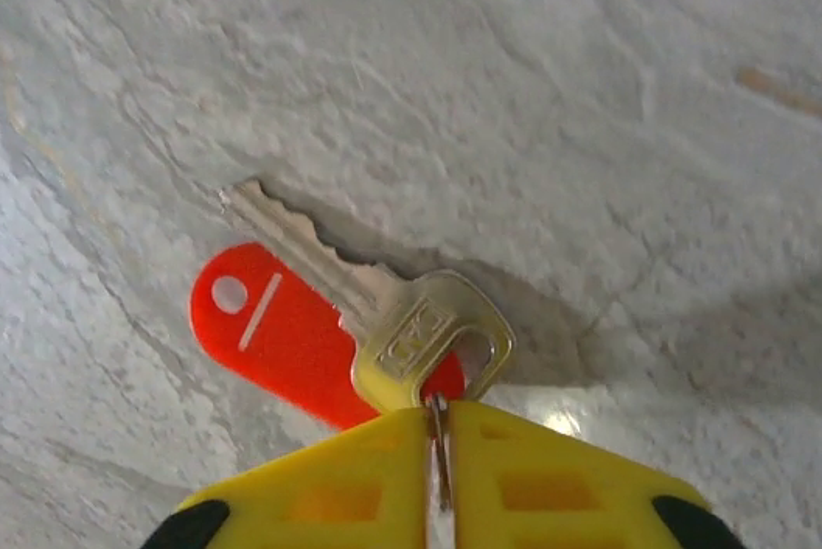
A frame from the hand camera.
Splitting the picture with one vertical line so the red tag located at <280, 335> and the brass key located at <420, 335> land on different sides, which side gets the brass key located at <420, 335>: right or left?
right

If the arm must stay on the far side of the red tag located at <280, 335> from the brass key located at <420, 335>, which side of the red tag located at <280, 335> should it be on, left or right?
left

